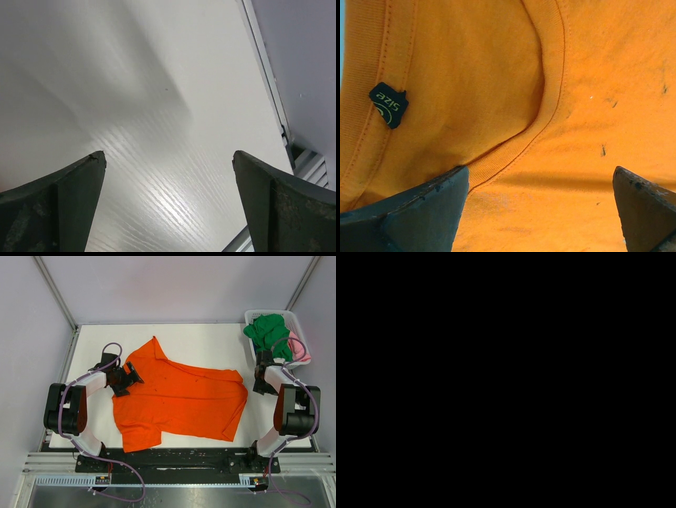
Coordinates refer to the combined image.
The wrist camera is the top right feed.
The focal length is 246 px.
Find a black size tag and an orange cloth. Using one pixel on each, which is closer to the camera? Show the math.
Black size tag: at (389, 104), depth ≈ 10.9 cm
Orange cloth: at (617, 74), depth ≈ 17.9 cm
Compare the depths: 10.9 < 17.9
Closer: black size tag
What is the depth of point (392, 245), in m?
0.075
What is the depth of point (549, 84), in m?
0.148
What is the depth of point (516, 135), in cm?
15.6
